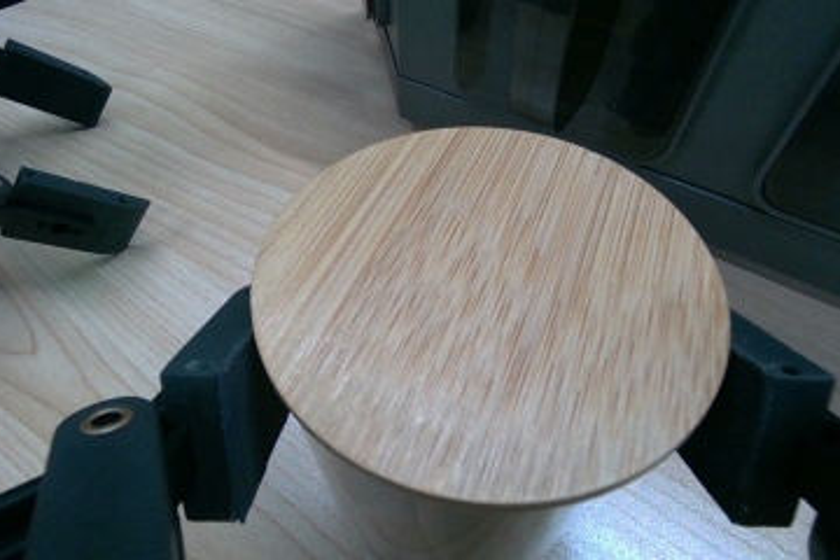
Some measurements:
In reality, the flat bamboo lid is 5.7 cm wide.
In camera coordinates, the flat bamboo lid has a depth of 6.1 cm.
